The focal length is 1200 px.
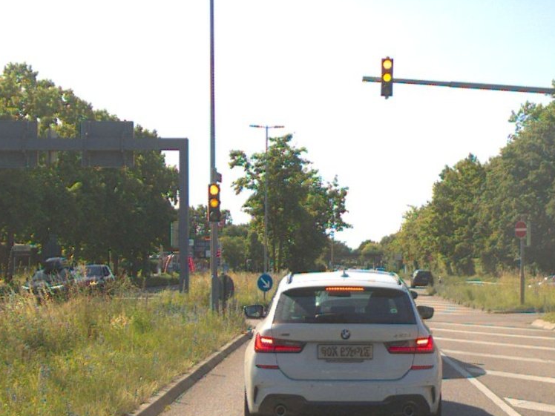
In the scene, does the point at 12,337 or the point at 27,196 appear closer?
the point at 12,337

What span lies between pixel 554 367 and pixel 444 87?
10100 millimetres

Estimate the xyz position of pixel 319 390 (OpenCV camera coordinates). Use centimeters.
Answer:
(36, 148, 1017)

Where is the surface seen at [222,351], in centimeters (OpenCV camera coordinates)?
(-95, 233, 2051)

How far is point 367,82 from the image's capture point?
27.4 m

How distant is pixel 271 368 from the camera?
10358 millimetres

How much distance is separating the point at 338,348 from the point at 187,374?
20.3 feet

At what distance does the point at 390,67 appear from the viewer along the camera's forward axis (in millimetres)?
27116

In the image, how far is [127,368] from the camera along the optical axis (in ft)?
43.5

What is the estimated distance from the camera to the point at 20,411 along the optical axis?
948cm

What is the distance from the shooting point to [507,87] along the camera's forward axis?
2739 centimetres

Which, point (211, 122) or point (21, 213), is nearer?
point (211, 122)

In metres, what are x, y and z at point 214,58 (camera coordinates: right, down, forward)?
(-2.43, -5.58, 47.56)

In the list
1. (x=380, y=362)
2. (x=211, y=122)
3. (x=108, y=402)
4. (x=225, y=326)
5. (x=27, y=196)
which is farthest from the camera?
(x=27, y=196)

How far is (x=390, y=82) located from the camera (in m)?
27.1

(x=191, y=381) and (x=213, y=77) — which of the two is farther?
(x=213, y=77)

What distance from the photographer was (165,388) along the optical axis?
1408 centimetres

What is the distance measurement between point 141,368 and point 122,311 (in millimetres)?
9367

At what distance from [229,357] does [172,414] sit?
24.6 feet

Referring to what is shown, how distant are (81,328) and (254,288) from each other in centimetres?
2995

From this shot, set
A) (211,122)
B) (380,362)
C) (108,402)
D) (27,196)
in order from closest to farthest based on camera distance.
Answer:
(380,362)
(108,402)
(211,122)
(27,196)

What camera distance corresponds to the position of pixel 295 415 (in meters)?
10.7

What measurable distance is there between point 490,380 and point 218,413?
16.2ft
